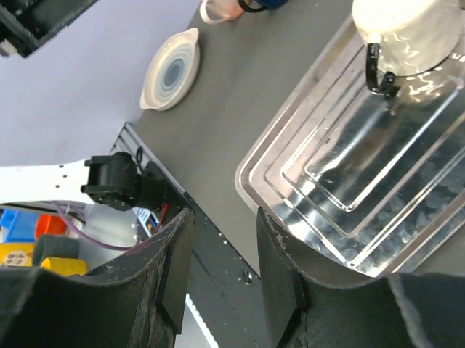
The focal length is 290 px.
In image terms, the vertical direction the shiny silver metal tray located at [359, 170] must move to reach the dark handle located at [386, 88] is up.
Vertical direction in the photo, the mug located at [409, 35] to the shiny silver metal tray located at [359, 170]: down.
As seen in the photo, from the dark handle located at [386, 88] the gripper is off to the left.
Increasing the gripper's distance from the mug located at [409, 35] requires a lateral move to the left.
Decreasing the gripper's distance from the shiny silver metal tray located at [359, 170] requires a lateral move to the right.
